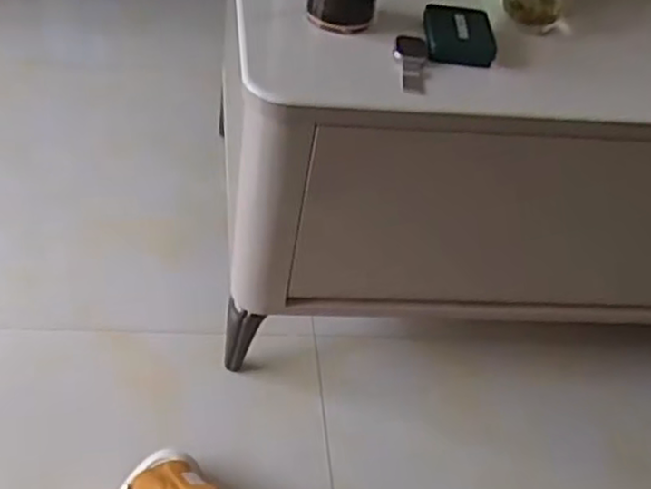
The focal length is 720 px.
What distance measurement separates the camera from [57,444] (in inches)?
38.84

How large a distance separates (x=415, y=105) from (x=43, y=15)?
1628 mm

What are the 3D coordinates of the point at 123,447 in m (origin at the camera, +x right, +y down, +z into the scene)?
(-0.300, 0.303, 1.018)

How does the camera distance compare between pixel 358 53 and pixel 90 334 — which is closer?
pixel 358 53

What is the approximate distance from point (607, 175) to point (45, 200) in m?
1.05

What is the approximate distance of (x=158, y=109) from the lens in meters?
1.70

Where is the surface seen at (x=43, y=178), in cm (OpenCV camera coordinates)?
(-59.6, -13.7, 148.9)

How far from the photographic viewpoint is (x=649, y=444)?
3.993 feet

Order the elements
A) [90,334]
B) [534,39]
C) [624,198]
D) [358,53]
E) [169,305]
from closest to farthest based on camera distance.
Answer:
1. [358,53]
2. [534,39]
3. [90,334]
4. [624,198]
5. [169,305]

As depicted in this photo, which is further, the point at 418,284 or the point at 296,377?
the point at 418,284

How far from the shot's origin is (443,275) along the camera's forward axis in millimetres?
1426

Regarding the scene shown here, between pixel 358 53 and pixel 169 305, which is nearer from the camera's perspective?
pixel 358 53

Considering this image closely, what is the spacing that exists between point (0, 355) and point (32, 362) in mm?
46

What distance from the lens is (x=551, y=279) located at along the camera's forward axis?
1330 millimetres

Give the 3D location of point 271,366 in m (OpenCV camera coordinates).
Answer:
(-0.088, 0.197, 1.135)

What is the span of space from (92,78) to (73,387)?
91.9 cm

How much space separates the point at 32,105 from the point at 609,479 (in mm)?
1375

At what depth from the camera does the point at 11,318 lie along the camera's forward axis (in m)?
1.27

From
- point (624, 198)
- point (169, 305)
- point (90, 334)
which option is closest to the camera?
point (90, 334)

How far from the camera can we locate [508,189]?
129.8 cm

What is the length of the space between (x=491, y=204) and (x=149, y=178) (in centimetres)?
73.3

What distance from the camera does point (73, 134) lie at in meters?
1.58

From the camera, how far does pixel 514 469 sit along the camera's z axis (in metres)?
1.24
